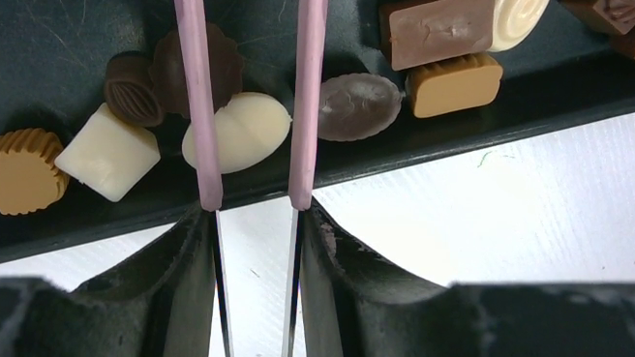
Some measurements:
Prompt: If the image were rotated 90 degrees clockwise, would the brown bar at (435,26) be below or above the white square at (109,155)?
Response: below

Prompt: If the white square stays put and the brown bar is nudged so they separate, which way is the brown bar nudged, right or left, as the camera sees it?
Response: right

